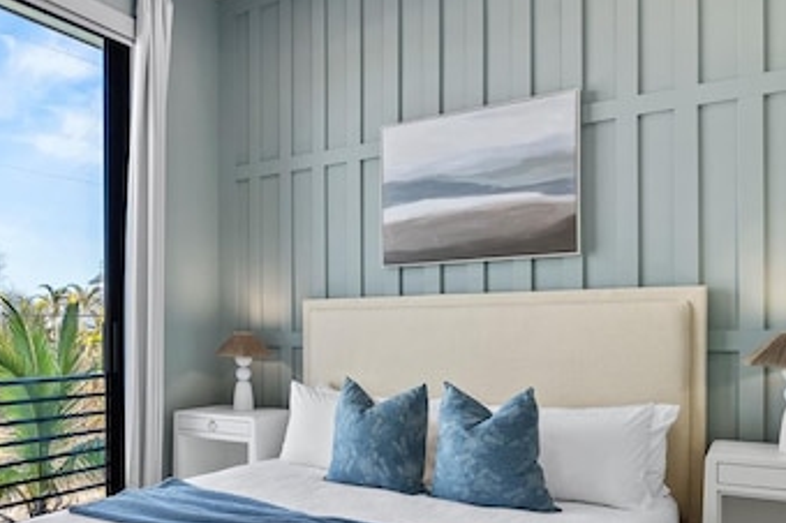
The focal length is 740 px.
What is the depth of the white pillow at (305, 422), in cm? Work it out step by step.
Opposite edges: (316, 386), (303, 467)
Real size ≈ 36.6 cm
Size in the image = √((316 - 303)² + (467 - 386)²) = 82 px
Depth = focal length · real size / size in the image = 740 · 36.6 / 82 = 330.3 cm
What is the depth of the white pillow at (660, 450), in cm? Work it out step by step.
Opposite edges: (666, 403), (655, 496)
Real size ≈ 33.6 cm
Size in the image = √((666 - 655)² + (496 - 403)²) = 94 px
Depth = focal length · real size / size in the image = 740 · 33.6 / 94 = 264.5 cm
